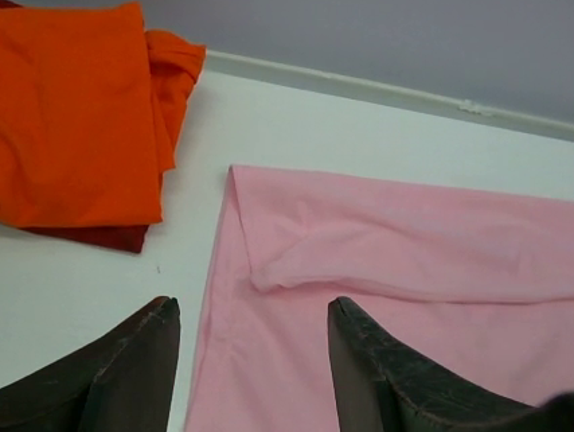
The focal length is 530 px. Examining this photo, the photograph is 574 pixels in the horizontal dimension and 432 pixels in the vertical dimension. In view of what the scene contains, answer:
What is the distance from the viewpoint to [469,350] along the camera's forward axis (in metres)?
0.465

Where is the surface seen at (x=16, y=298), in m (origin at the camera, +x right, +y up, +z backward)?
(-0.219, -0.066, -0.415)

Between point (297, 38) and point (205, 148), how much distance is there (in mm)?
169

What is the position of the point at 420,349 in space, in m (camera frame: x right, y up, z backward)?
(0.117, -0.117, -0.458)

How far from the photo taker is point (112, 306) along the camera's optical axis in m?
0.427

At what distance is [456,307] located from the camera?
1.595 feet

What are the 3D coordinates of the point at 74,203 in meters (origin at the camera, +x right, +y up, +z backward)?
(-0.174, 0.010, -0.427)

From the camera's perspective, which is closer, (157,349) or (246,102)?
(157,349)

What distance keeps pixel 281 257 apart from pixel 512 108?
36.8cm

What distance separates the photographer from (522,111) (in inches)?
25.65

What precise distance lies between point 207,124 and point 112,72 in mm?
116

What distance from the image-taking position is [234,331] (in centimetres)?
43.5

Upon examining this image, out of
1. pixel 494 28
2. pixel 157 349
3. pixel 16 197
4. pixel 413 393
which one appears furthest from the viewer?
pixel 494 28

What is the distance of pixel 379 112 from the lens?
601 millimetres

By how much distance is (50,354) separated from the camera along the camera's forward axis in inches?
15.64

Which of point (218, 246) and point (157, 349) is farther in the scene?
point (218, 246)

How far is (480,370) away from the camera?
45.7 centimetres

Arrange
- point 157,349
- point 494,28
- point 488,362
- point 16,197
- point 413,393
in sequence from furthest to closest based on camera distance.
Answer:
point 494,28
point 488,362
point 16,197
point 157,349
point 413,393

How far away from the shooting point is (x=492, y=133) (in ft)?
2.025

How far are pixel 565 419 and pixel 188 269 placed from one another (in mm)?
437

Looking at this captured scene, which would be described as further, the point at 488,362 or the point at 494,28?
the point at 494,28

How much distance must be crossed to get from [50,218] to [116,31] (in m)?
0.176

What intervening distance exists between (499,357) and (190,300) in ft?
0.916
